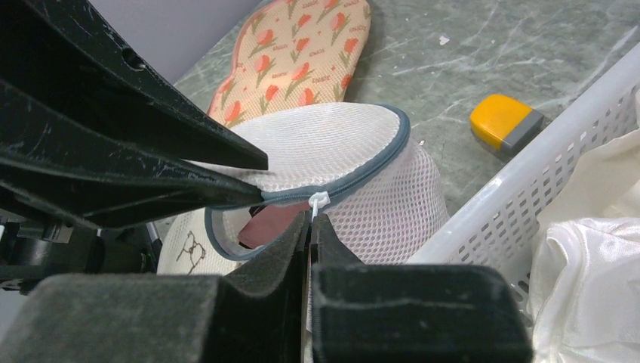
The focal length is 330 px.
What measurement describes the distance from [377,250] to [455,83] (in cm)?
24.3

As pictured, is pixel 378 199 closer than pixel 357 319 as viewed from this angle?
No

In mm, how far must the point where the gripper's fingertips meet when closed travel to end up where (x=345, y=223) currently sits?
35

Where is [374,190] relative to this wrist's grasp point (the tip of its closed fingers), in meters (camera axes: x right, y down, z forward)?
(0.034, -0.012, 0.042)

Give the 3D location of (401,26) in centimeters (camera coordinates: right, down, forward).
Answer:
(9.6, -19.4, 41.3)

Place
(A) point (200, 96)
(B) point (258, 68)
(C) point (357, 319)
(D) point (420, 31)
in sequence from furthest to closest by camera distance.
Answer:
(A) point (200, 96) > (B) point (258, 68) > (D) point (420, 31) > (C) point (357, 319)

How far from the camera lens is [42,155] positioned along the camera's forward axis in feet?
0.322

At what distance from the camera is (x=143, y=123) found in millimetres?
144

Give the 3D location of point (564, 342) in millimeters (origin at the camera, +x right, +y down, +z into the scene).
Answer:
(154, 105, 209)

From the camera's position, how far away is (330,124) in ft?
0.724

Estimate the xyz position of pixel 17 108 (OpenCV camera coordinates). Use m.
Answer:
(-0.088, -0.020, 0.093)

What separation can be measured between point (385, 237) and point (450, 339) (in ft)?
0.559

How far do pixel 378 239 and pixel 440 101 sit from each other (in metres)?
0.218

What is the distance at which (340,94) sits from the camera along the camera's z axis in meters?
0.371

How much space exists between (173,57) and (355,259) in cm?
58.6

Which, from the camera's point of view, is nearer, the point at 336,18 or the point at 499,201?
the point at 499,201

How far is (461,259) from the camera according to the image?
21.1 cm

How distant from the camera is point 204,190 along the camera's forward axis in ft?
0.501

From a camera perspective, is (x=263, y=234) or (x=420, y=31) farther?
(x=420, y=31)

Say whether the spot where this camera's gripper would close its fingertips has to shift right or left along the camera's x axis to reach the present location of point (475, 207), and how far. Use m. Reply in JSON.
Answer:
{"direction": "right", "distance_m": 0.096}

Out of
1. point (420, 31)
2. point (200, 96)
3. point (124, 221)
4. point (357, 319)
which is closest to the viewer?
point (357, 319)

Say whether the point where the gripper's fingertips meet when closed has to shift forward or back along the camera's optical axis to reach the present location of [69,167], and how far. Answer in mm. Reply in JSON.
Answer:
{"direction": "back", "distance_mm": 45}

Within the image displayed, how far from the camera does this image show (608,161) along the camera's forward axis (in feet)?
0.728

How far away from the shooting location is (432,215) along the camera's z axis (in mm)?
219

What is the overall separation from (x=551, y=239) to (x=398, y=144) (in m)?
0.107

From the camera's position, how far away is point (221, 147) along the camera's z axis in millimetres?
162

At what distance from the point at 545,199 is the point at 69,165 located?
265 millimetres
